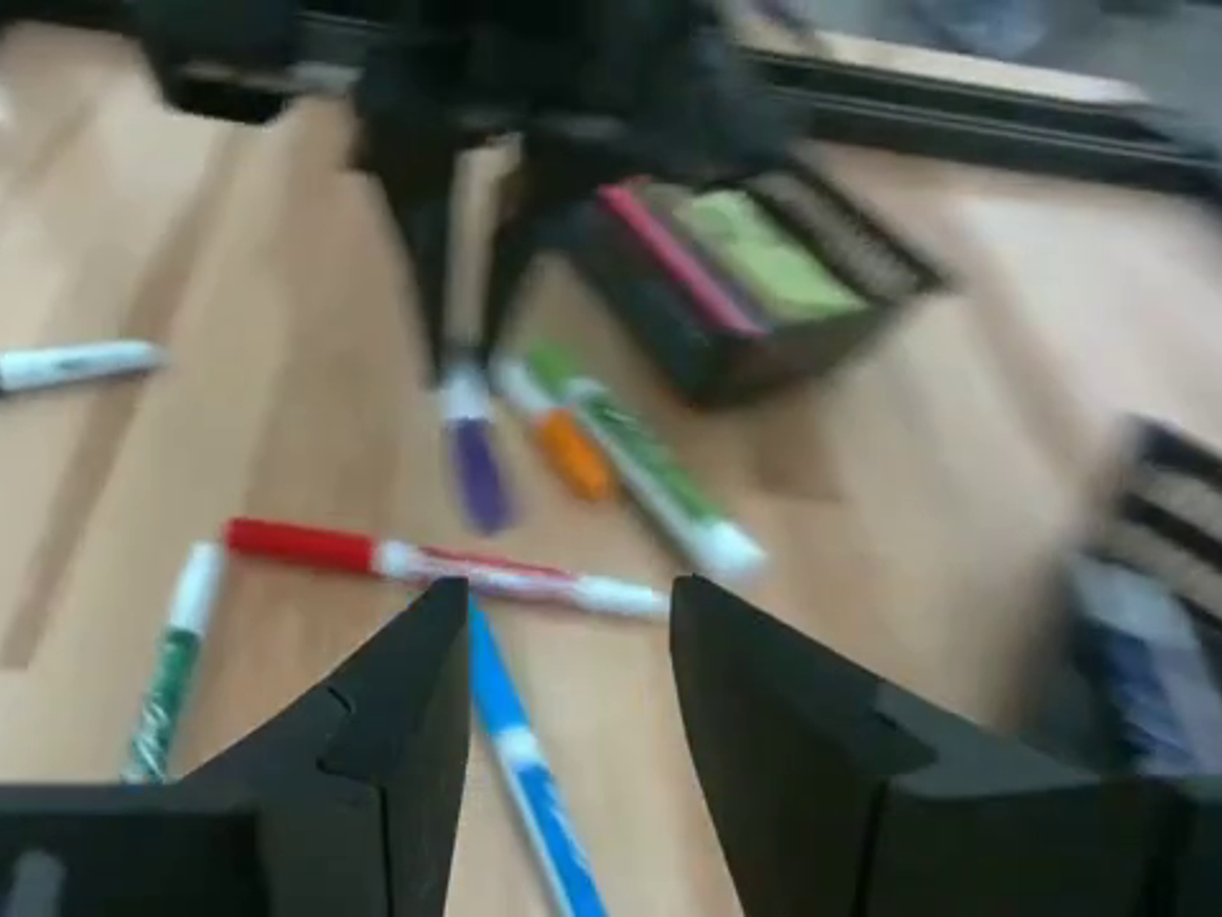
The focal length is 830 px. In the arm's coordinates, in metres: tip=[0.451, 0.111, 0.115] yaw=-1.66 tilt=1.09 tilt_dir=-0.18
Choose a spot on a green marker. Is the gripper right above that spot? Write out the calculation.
Green marker: pixel (729, 559)
Going straight down, the gripper lands at: (444, 875)
Error right in the image ≈ 0.083 m
Error up in the image ≈ 0.091 m
Image right, in the arm's axes = (cos(yaw), sin(yaw)) = (cos(-1.66), sin(-1.66)) = (-0.089, -0.996)
Image up, in the arm's axes = (-sin(yaw), cos(yaw)) = (0.996, -0.089)
Move = error right × image right + error up × image up = 0.083 × (-0.089, -0.996) + 0.091 × (0.996, -0.089) = (0.083, -0.091) m
Target = tip + move = (0.451, 0.111) + (0.083, -0.091) = (0.534, 0.020) m
Distance to move = √(0.083² + (-0.091)²) = 0.123 m
Lined up (within 0.02 m)? 0.123 ≥ 0.02, so no
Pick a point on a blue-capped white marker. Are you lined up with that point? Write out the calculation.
Blue-capped white marker: pixel (502, 714)
Going straight down, the gripper lands at: (444, 875)
Error right in the image ≈ 0.013 m
Error up in the image ≈ 0.039 m
Image right, in the arm's axes = (cos(yaw), sin(yaw)) = (cos(-1.66), sin(-1.66)) = (-0.089, -0.996)
Image up, in the arm's axes = (-sin(yaw), cos(yaw)) = (0.996, -0.089)
Move = error right × image right + error up × image up = 0.013 × (-0.089, -0.996) + 0.039 × (0.996, -0.089) = (0.038, -0.016) m
Target = tip + move = (0.451, 0.111) + (0.038, -0.016) = (0.489, 0.095) m
Distance to move = √(0.038² + (-0.016)²) = 0.041 m
Lined up (within 0.02 m)? 0.041 ≥ 0.02, so no
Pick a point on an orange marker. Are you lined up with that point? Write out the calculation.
Orange marker: pixel (571, 449)
Going straight down, the gripper lands at: (444, 875)
Error right in the image ≈ 0.037 m
Error up in the image ≈ 0.137 m
Image right, in the arm's axes = (cos(yaw), sin(yaw)) = (cos(-1.66), sin(-1.66)) = (-0.089, -0.996)
Image up, in the arm's axes = (-sin(yaw), cos(yaw)) = (0.996, -0.089)
Move = error right × image right + error up × image up = 0.037 × (-0.089, -0.996) + 0.137 × (0.996, -0.089) = (0.133, -0.049) m
Target = tip + move = (0.451, 0.111) + (0.133, -0.049) = (0.584, 0.062) m
Distance to move = √(0.133² + (-0.049)²) = 0.142 m
Lined up (within 0.02 m)? 0.142 ≥ 0.02, so no
